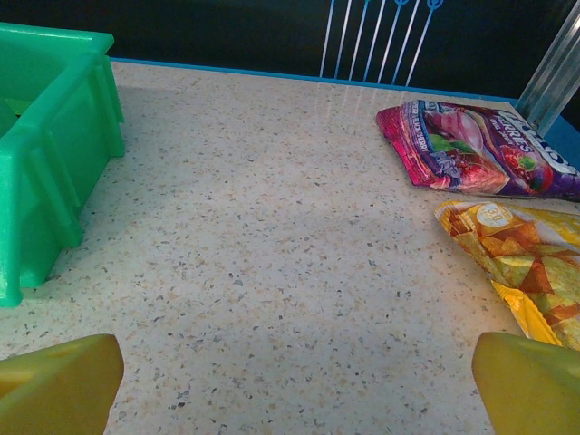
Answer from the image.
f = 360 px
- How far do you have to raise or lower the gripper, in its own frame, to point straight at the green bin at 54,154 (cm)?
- Shift 2.5 cm up.
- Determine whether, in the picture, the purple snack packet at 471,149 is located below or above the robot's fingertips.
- The purple snack packet at 471,149 appears above the robot's fingertips in the picture.
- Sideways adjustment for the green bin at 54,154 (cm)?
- 11.7 cm left or so.
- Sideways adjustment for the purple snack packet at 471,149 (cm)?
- 13.9 cm right or so.
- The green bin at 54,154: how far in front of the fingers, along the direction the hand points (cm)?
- Close to 10.0 cm.
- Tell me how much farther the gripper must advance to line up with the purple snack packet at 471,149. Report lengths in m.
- That'd be 0.206 m.
